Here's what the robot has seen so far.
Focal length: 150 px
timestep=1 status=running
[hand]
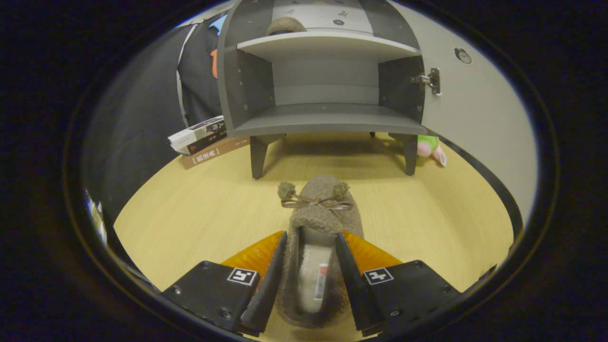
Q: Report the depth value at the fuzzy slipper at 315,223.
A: Roughly 13.1 cm.
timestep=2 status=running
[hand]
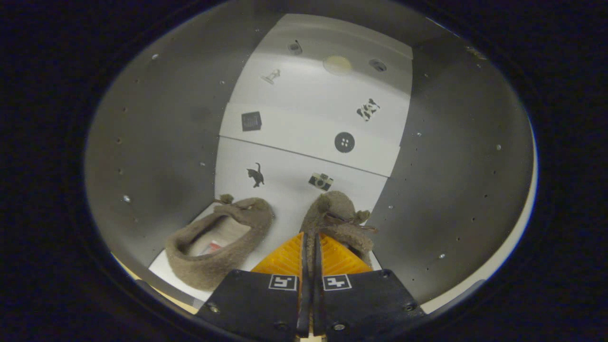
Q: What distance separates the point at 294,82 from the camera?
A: Roughly 24.5 cm.
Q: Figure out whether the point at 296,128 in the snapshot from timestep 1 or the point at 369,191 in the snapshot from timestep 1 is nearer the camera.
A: The point at 296,128 in the snapshot from timestep 1.
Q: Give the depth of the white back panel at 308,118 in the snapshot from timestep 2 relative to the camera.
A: Roughly 26.6 cm.
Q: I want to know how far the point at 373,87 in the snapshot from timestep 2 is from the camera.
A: Roughly 24.5 cm.
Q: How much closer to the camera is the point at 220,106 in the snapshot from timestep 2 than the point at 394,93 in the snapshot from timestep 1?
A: 6.4 cm.
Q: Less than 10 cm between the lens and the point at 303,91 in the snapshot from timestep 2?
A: No.
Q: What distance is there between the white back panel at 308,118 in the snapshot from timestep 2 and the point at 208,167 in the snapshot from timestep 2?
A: Roughly 23.1 cm.
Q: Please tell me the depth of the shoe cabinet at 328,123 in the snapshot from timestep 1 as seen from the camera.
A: Roughly 21.1 cm.
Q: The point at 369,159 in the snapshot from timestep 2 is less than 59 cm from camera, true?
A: Yes.
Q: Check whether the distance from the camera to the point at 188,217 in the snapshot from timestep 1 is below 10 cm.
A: No.
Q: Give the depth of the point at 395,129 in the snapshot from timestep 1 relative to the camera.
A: Roughly 20.6 cm.
